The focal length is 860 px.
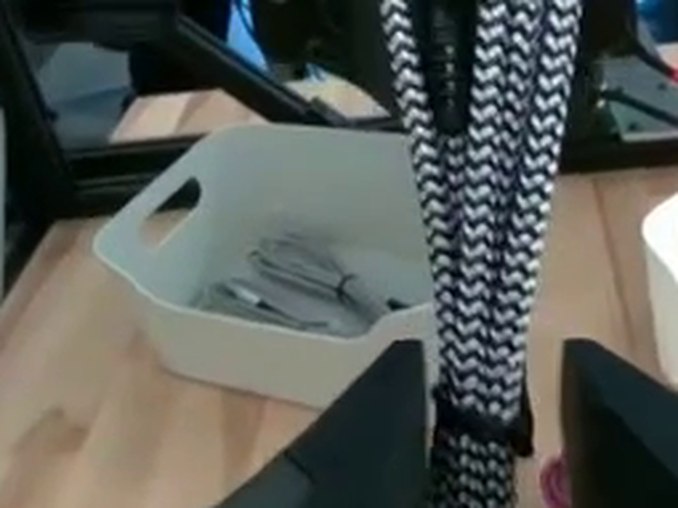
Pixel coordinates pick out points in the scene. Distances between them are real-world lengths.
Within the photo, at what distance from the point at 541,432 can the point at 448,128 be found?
0.321 m

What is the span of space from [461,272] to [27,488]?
0.383 m

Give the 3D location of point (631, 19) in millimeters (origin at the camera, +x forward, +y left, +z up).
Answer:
(160, -56, 45)

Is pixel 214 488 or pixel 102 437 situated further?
pixel 102 437

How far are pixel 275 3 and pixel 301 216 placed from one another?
1.195 ft

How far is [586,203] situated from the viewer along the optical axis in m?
0.529

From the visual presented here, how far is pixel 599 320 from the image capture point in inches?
17.43

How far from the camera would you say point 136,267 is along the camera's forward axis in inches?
18.35

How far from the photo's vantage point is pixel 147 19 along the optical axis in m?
0.192

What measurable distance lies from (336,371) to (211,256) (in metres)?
0.146

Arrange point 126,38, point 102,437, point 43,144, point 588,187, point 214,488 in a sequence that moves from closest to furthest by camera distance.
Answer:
1. point 126,38
2. point 214,488
3. point 102,437
4. point 588,187
5. point 43,144

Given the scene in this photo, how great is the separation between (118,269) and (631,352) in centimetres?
25.6

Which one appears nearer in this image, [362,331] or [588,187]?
[362,331]

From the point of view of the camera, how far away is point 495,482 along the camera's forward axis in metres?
0.093

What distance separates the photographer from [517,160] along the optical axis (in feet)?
0.298

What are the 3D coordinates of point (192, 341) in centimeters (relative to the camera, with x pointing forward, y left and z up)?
(43.7, 7.1, -4.3)

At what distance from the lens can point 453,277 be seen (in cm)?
9.4

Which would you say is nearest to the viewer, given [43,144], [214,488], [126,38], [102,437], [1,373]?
[126,38]

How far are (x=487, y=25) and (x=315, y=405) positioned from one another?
35.4 centimetres

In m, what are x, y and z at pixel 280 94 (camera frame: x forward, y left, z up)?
(0.551, 0.035, 0.101)

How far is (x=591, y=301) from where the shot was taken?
0.456 meters

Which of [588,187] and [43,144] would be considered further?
[43,144]

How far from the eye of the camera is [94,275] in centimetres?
56.1
